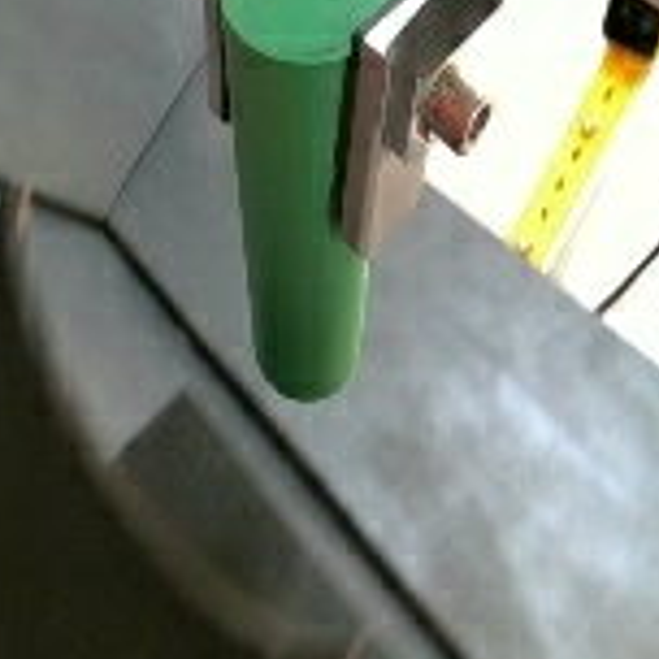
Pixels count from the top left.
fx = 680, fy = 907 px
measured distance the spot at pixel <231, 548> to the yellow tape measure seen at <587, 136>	398 millimetres
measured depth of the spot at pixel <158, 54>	521 millimetres
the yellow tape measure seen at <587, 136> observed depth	514 millimetres
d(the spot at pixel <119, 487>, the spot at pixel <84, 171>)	348 millimetres
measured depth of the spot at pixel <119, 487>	137 millimetres
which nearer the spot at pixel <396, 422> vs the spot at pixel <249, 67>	The spot at pixel <249, 67>
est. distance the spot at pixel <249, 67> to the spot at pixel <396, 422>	288 millimetres
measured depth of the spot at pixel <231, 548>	227 millimetres
